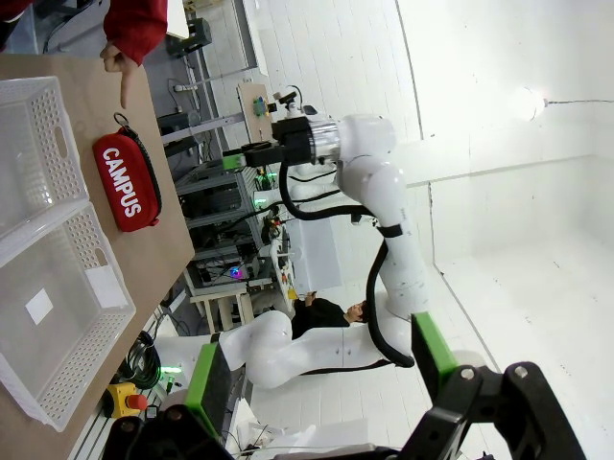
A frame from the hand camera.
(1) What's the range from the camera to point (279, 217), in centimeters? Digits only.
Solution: 271
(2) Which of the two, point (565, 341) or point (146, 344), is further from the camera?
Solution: point (565, 341)
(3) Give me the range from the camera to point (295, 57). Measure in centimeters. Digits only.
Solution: 372
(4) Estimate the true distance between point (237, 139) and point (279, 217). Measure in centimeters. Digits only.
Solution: 164
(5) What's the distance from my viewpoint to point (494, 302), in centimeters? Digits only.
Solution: 345
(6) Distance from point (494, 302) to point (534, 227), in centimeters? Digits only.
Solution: 160
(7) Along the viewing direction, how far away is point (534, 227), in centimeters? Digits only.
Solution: 420
